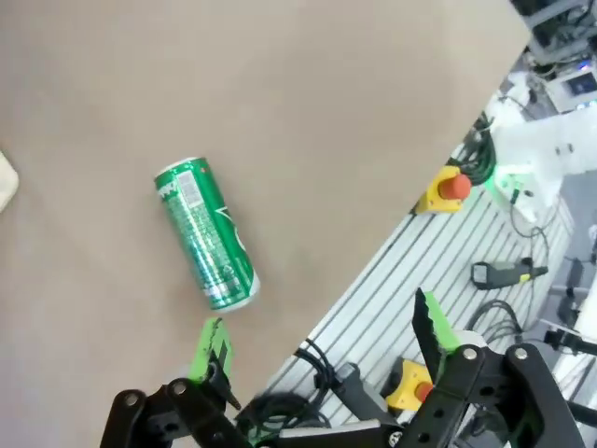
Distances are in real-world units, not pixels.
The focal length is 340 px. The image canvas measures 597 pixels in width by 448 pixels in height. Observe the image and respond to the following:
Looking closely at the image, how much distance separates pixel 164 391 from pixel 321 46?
0.383 meters

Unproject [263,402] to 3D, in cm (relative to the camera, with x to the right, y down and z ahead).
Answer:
(-5.4, 26.0, 46.1)

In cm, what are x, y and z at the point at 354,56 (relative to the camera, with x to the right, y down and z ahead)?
(6.7, -21.0, 37.2)

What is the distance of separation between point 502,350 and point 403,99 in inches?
22.64

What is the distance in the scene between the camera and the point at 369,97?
0.377 meters

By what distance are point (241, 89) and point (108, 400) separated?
36.1 cm

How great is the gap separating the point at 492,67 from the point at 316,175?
1.232 feet

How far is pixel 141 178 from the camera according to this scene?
0.994 feet

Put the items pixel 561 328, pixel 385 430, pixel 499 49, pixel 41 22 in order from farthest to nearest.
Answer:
pixel 561 328 → pixel 499 49 → pixel 41 22 → pixel 385 430

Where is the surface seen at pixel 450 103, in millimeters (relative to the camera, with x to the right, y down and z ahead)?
(208, -174, 414)

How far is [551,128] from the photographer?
457 mm

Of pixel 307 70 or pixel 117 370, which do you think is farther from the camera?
pixel 307 70

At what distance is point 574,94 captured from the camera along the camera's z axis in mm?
1780

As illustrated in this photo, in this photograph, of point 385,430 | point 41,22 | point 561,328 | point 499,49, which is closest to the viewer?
point 385,430

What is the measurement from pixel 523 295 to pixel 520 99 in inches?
67.66

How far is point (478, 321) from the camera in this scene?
23.33 inches

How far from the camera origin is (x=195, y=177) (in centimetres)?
27.1

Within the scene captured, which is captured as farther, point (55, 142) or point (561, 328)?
point (561, 328)

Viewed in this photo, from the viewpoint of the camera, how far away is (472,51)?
1.426ft

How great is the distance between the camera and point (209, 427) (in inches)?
3.09

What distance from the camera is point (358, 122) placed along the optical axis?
0.371 meters

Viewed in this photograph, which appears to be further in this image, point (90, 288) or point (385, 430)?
point (90, 288)

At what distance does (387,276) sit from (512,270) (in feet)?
0.925
